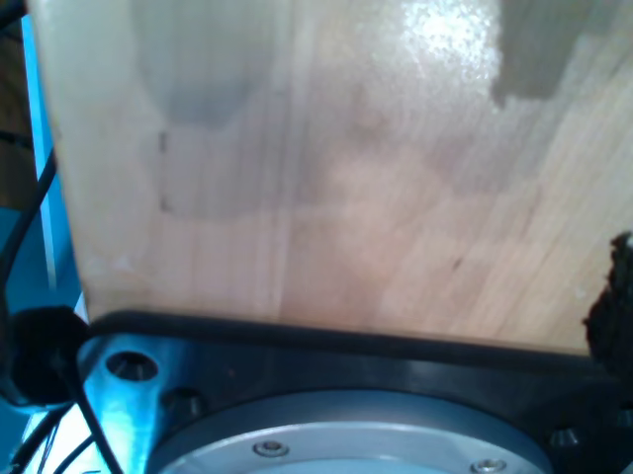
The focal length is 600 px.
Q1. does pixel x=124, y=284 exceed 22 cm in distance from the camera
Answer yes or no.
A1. No

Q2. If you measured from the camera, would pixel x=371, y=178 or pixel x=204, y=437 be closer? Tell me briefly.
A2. Pixel x=371, y=178 is the nearer one.

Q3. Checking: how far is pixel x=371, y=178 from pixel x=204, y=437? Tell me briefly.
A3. The distance is about 7.5 cm.

